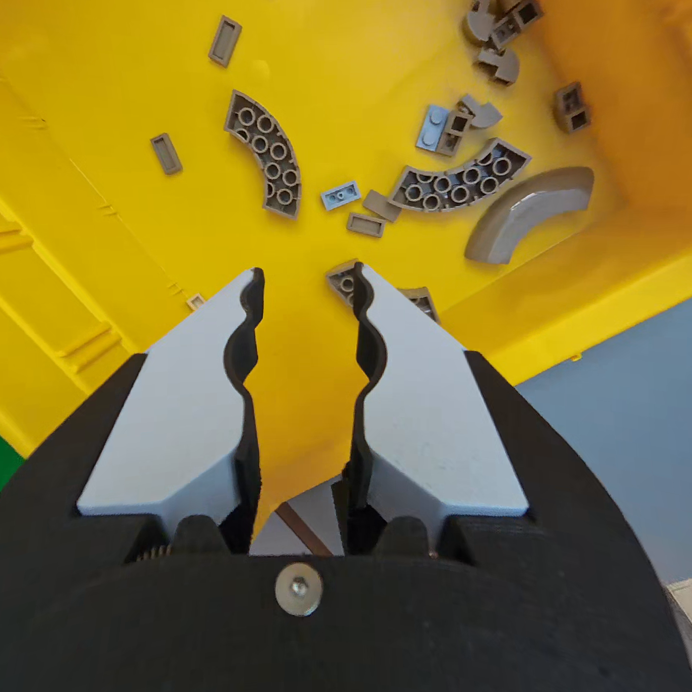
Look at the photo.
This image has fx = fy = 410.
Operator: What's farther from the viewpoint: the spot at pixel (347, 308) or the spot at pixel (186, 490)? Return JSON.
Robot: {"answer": "spot at pixel (347, 308)"}
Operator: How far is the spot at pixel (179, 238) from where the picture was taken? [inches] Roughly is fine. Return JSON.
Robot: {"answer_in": 7}
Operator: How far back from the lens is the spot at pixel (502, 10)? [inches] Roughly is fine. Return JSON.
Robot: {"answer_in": 6}
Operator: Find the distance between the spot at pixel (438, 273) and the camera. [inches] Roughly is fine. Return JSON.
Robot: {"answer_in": 7}
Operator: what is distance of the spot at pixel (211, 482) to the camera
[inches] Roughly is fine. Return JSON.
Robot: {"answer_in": 3}
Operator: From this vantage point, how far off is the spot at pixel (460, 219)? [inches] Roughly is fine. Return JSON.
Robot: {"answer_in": 7}
